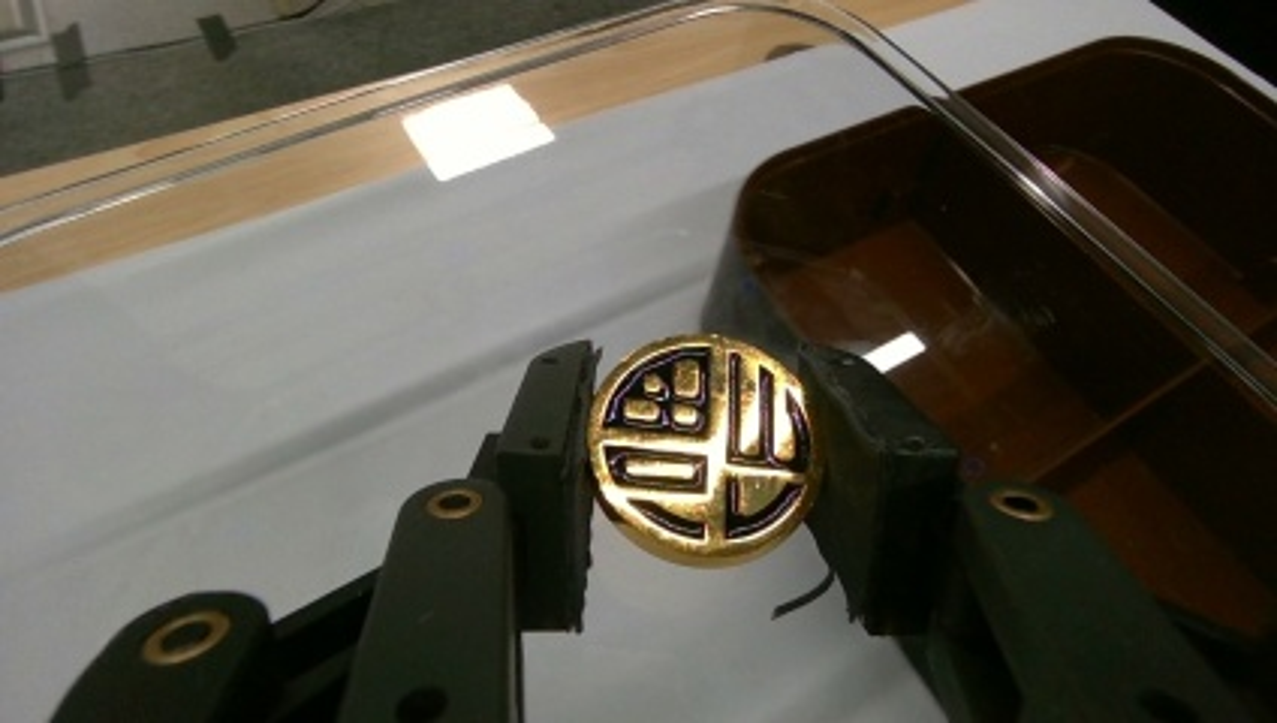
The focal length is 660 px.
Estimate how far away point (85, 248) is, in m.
0.265
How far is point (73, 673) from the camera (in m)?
0.189
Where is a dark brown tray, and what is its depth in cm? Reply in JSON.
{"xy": [1158, 103], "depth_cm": 29.3}
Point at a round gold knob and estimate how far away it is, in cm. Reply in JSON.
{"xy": [703, 450], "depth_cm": 8.9}
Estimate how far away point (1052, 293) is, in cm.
25.6
